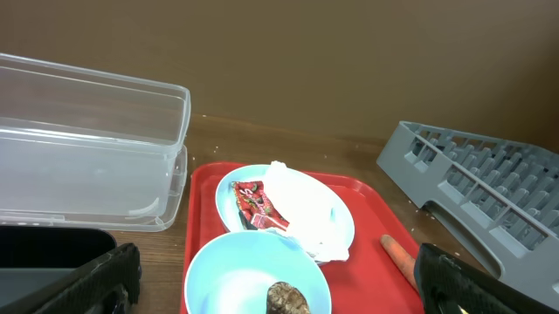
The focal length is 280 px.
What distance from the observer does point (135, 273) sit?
0.093m

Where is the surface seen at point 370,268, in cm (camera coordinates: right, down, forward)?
(11.0, 13.4, 34.2)

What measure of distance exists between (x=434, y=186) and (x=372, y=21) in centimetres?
34.0

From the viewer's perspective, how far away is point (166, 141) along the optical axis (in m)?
0.439

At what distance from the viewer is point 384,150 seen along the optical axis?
60.4 centimetres

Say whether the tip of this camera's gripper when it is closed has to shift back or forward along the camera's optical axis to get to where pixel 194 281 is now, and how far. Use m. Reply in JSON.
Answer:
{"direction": "forward", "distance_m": 0.133}

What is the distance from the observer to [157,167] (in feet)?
0.909

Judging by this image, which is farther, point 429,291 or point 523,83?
point 523,83

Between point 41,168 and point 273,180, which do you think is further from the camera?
point 273,180

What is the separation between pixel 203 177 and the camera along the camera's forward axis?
402 millimetres

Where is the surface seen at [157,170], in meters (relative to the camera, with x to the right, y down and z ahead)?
(-0.121, 0.012, 0.280)

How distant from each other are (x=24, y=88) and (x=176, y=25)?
253 millimetres

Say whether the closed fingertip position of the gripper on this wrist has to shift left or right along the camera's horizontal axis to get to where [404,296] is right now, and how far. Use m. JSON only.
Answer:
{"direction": "right", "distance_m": 0.142}

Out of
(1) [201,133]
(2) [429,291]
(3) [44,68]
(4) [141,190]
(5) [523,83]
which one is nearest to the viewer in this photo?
(2) [429,291]

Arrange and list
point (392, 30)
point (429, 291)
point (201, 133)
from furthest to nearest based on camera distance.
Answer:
1. point (392, 30)
2. point (201, 133)
3. point (429, 291)

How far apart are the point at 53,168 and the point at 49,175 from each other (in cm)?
1.1

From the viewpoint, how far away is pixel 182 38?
520mm

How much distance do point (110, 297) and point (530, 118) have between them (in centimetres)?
100.9

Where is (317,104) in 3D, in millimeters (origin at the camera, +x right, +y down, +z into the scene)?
(84, -121, 634)

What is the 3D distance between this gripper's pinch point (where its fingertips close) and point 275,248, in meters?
0.193

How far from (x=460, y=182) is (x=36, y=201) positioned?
55.0cm

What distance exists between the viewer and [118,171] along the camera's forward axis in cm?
26.9

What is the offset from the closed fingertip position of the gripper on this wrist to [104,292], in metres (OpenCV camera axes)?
(-0.047, 0.003, -0.018)

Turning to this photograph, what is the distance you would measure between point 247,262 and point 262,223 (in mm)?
65

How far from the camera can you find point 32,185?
0.262 m

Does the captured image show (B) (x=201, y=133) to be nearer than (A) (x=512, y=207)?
No

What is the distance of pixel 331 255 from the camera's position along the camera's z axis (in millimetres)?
293
